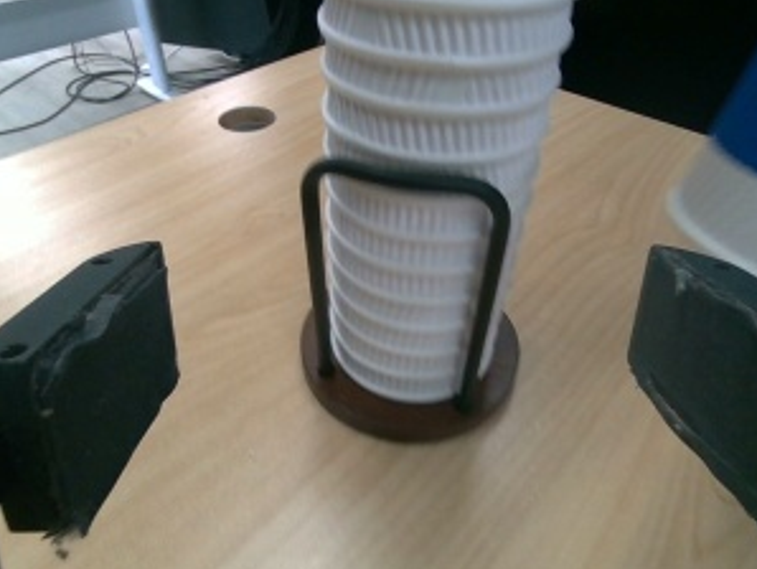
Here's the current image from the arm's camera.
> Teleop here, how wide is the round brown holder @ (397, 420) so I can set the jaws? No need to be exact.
Best guess: 3 in.
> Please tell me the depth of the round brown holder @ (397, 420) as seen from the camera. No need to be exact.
Depth: 9 in.
